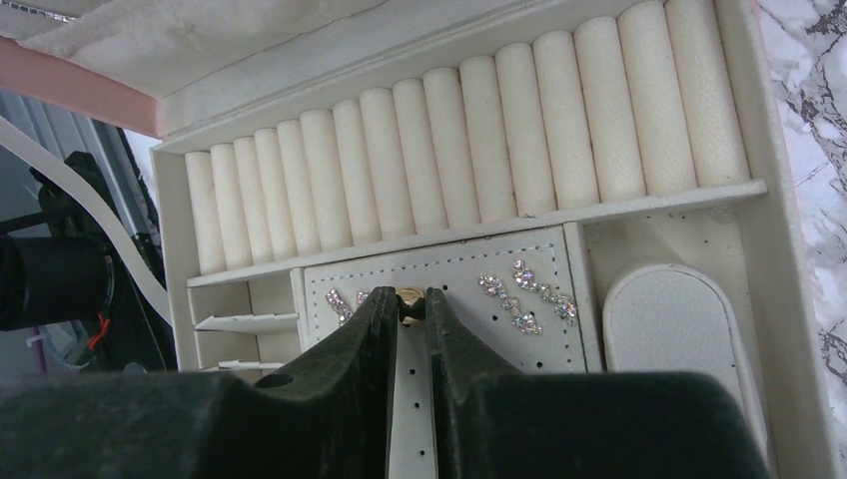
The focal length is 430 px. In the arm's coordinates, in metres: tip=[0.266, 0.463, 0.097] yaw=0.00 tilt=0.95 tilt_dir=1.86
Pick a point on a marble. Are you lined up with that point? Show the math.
Marble: at (804, 24)
Where the gripper would land, going straight down: (412, 296)
Gap right in the image ≈ 0.137 m
Gap up in the image ≈ 0.103 m
Image right, in the arm's axes = (cos(yaw), sin(yaw)) = (cos(0.00), sin(0.00)) = (1.000, 0.000)
Image up, in the arm's axes = (-sin(yaw), cos(yaw)) = (0.000, 1.000)
Move = gap right · image right + gap up · image up = 0.137 · (1.000, 0.000) + 0.103 · (0.000, 1.000) = (0.137, 0.103) m
New position = tip + move = (0.266, 0.463) + (0.137, 0.103) = (0.403, 0.566) m
Distance to move = √(0.137² + 0.103²) = 0.171 m
Lined up (within 0.02 m)? 0.171 ≥ 0.02, so no
